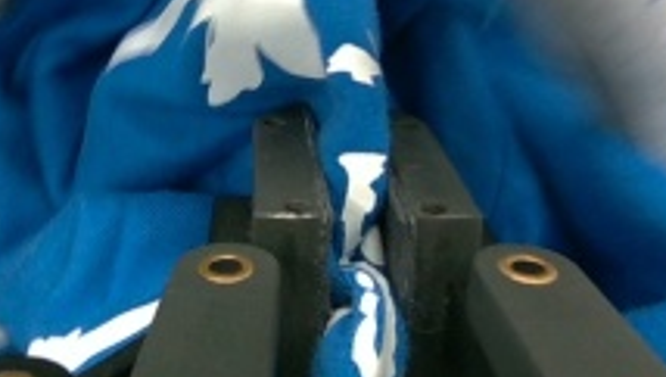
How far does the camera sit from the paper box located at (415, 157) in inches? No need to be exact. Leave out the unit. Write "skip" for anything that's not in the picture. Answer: skip
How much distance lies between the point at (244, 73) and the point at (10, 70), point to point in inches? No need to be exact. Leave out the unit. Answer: 3
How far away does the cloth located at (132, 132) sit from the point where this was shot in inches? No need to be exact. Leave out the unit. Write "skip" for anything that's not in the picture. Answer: 4
